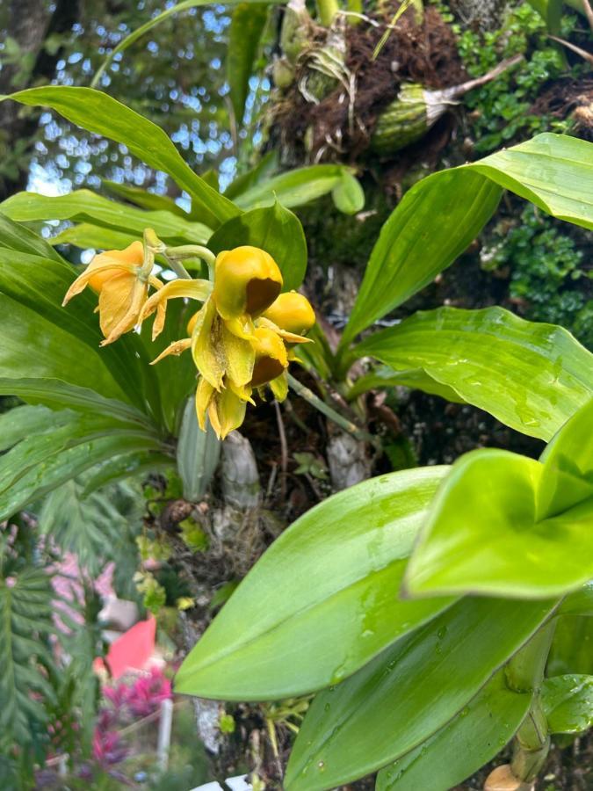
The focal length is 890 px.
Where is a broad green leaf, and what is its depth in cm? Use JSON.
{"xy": [320, 596], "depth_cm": 34.8}
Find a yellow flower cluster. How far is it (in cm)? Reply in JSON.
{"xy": [215, 330], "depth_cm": 40.9}
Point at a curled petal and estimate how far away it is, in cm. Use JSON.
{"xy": [208, 345], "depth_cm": 40.4}
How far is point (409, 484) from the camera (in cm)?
38.2
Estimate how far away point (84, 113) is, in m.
0.443
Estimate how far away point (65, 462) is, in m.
0.539
